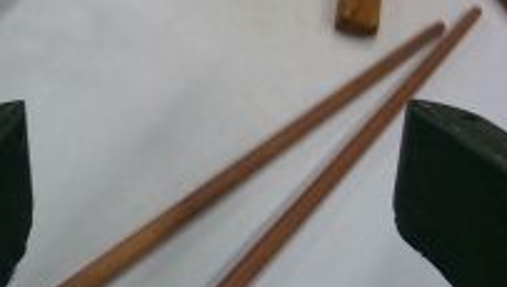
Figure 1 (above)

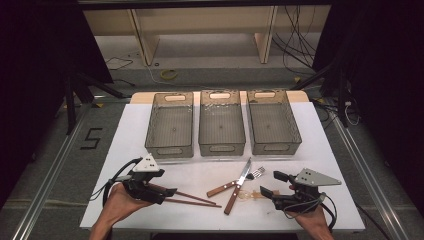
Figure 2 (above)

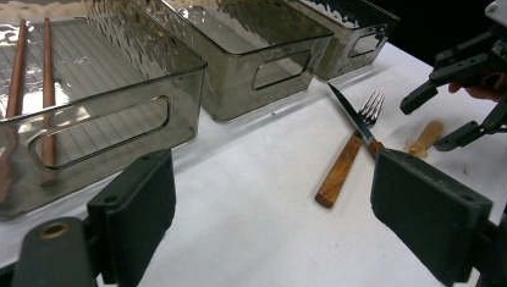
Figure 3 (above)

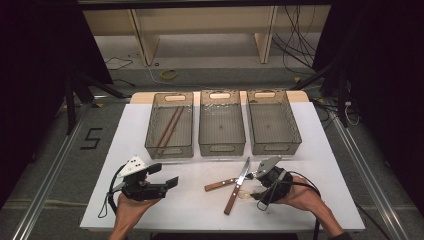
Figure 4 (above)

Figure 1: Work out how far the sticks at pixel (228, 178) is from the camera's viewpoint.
18.8 cm

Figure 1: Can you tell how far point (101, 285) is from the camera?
17.0 cm

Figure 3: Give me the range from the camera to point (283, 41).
35.2 cm

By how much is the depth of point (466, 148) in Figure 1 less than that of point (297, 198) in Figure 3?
13.6 cm

